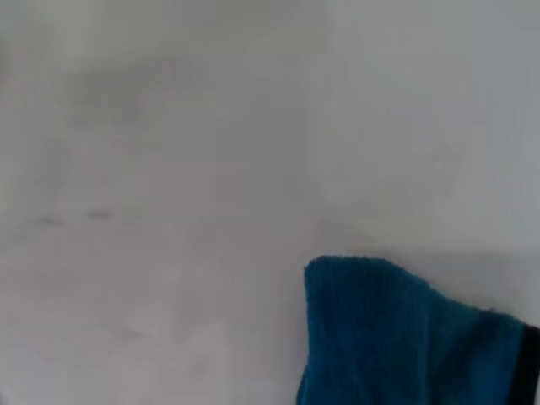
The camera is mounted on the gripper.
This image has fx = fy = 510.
- Looking at this photo, what's the depth of the surface at x=73, y=154?
1) 49 mm 2) 107 mm 3) 233 mm 4) 22 mm
- 3) 233 mm
- how far is the surface at x=415, y=189 from the surface at x=437, y=208 in real life
I need it in millimeters.
- 14 mm
- Give the depth of the surface at x=437, y=208 relative to the camera.
1) 62 mm 2) 121 mm 3) 462 mm 4) 237 mm
- 4) 237 mm
- How far into the scene is the surface at x=30, y=216, counting from the camera?
1) 392 mm 2) 229 mm 3) 671 mm
- 2) 229 mm
- How far is the surface at x=157, y=176 from where the picture was taken?
1) 233 mm 2) 481 mm 3) 113 mm
- 1) 233 mm
- What's the depth to the surface at x=19, y=71?
1) 145 mm 2) 89 mm 3) 236 mm
- 3) 236 mm
- How far from the surface at x=30, y=216 is the surface at x=73, y=154?
1) 33 mm 2) 4 mm 3) 17 mm 4) 8 mm
- 1) 33 mm
- How far off is the surface at x=370, y=207 from whoever took this picture?
1) 235 mm 2) 121 mm 3) 62 mm
- 1) 235 mm
